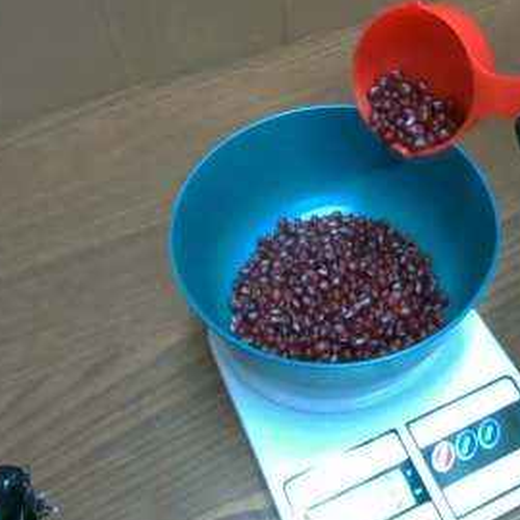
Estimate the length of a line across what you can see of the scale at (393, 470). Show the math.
Real size ≈ 15.0 cm
Edges: (263, 472), (514, 367)
Apparent size = sqrt((514 - 263)^2 + (472 - 367)^2) = 272 px
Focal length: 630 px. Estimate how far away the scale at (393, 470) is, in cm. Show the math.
Depth = focal length * real size / apparent size = 630 * 15.0 / 272 = 34.7 cm
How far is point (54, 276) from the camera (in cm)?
42.9
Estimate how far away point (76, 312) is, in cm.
41.3
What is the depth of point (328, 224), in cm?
38.9
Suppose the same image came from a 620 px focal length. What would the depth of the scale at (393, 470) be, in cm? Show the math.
Depth = focal length * real size / apparent size = 620 * 15.0 / 272 = 34.2 cm
